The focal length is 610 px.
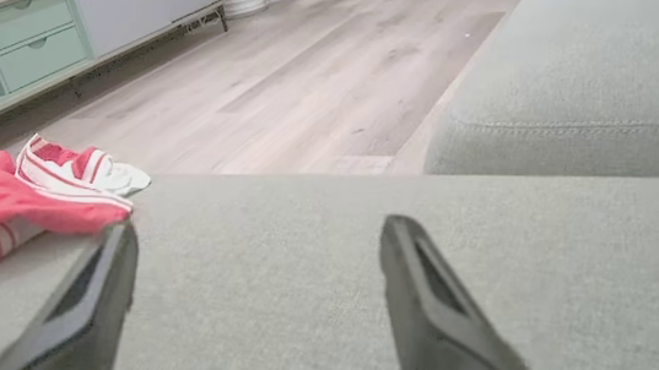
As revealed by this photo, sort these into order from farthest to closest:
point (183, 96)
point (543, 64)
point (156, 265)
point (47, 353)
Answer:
1. point (183, 96)
2. point (543, 64)
3. point (156, 265)
4. point (47, 353)

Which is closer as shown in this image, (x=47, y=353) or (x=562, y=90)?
(x=47, y=353)

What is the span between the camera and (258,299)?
1.104ft

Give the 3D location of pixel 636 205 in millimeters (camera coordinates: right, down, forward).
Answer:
(172, 12, 365)

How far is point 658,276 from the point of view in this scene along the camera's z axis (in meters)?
0.296

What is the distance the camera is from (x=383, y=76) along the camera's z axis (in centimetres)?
196.1

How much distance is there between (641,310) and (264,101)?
1.766 metres

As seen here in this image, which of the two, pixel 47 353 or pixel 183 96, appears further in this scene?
pixel 183 96

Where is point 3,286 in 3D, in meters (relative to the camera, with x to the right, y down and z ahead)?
(-0.240, 0.075, 0.418)

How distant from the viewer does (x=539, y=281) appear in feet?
1.010

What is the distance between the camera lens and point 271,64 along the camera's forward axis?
2.386 meters

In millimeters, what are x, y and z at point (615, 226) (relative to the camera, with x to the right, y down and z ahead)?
(152, 22, 345)

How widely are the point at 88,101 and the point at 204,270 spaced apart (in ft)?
7.743

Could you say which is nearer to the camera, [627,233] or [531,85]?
[627,233]

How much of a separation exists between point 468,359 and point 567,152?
1.789ft

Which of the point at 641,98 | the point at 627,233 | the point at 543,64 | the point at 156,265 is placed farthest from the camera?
the point at 543,64

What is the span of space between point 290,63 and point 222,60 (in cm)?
44.2

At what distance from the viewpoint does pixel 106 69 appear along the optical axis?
3.000 m

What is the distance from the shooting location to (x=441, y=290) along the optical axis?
0.092 metres

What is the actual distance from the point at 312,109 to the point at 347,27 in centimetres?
103.9

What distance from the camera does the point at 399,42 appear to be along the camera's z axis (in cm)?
229.0

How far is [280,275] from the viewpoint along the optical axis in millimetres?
354

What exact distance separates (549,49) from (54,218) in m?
0.545
